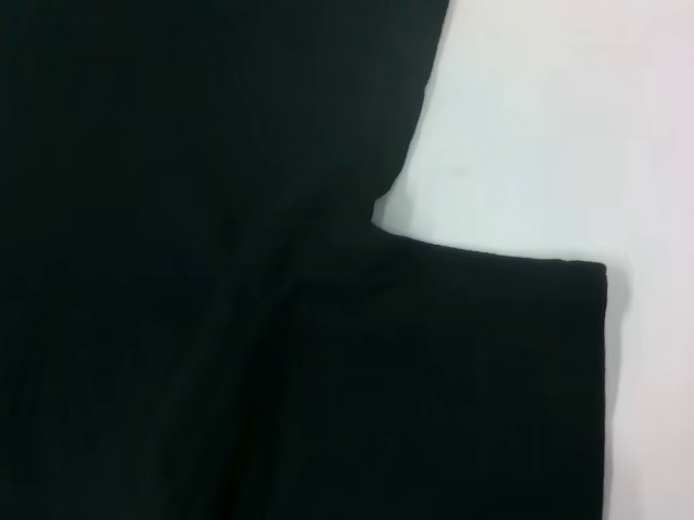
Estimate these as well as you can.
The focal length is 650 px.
<question>Between point (519, 441) and point (64, 319), which is nearer the lens?</question>
<answer>point (519, 441)</answer>
<question>Report the point-to-point distance between point (422, 101) and point (519, 441). A rough figure will do.</question>
<answer>125 mm</answer>
<question>How far back from the lens is point (348, 447)? A rough figure will do.</question>
<answer>211 mm</answer>
<question>How far off is point (112, 148) from point (348, 447)? A rough figure will do.</question>
<answer>148 mm</answer>
